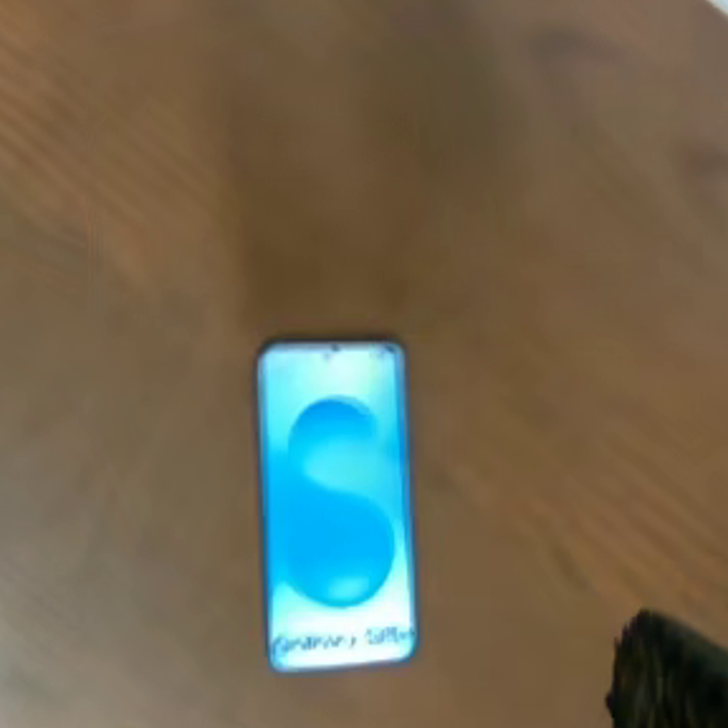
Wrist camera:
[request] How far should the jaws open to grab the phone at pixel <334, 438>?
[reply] 7.4 centimeters
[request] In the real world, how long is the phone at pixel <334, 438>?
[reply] 15.7 centimeters
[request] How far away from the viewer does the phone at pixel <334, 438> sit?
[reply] 40.9 centimeters
